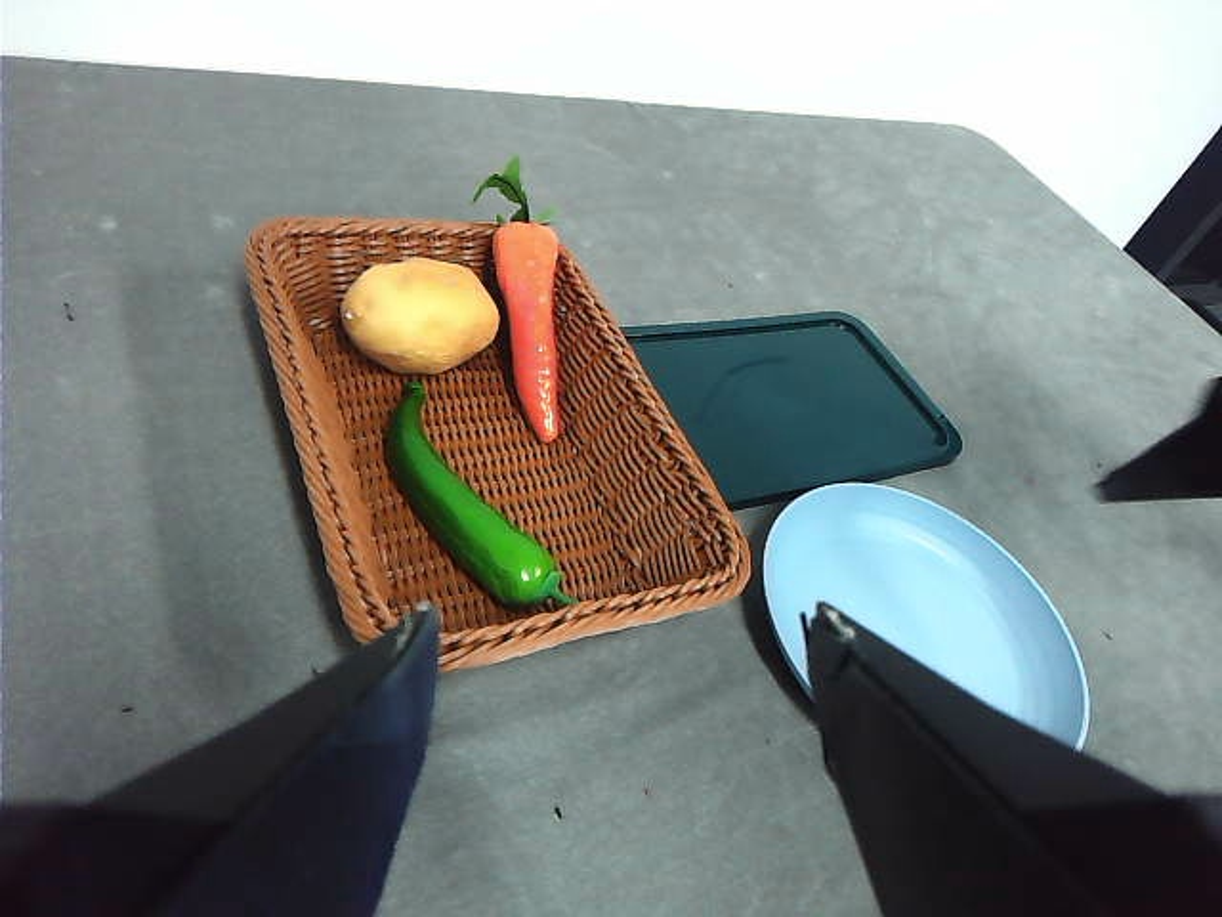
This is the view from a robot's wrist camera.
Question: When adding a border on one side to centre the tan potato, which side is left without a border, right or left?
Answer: right

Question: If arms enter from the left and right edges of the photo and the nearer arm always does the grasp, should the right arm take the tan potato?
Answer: no

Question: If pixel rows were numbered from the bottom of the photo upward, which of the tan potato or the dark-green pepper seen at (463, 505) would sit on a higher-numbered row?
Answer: the tan potato

